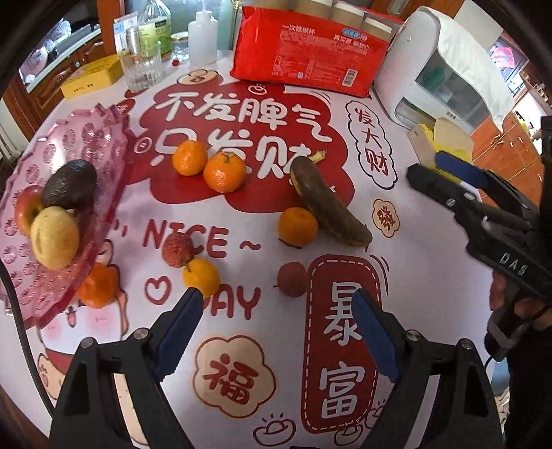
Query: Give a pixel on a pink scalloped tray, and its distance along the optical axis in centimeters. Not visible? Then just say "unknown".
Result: 110,145, 18 cm
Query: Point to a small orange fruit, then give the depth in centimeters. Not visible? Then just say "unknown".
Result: 201,278, 17 cm
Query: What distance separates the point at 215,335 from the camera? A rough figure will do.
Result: 18 cm.
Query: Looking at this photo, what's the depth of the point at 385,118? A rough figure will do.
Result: 36 cm.
